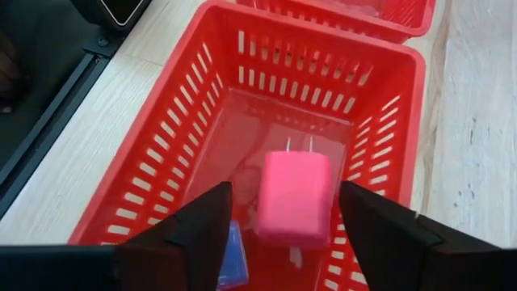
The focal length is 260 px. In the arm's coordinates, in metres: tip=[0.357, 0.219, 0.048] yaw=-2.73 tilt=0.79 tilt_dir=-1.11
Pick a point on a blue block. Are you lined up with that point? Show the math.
Blue block: at (234, 277)
Spot straight below the gripper: (284, 196)
Error right in the picture ≈ -0.024 m
Error up in the picture ≈ -0.033 m
Picture right, in the arm's axes = (cos(yaw), sin(yaw)) = (cos(-2.73), sin(-2.73)) = (-0.916, -0.400)
Picture up, in the arm's axes = (-sin(yaw), cos(yaw)) = (0.400, -0.916)
Move = error right · picture right + error up · picture up = -0.024 · (-0.916, -0.400) + (-0.033) · (0.400, -0.916) = (0.009, 0.040) m
Goal = tip + move = (0.357, 0.219) + (0.009, 0.040) = (0.366, 0.259) m
Length of the move = √(0.009² + 0.040²) = 0.041 m
Lined up (within 0.02 m)? 0.041 ≥ 0.02, so no
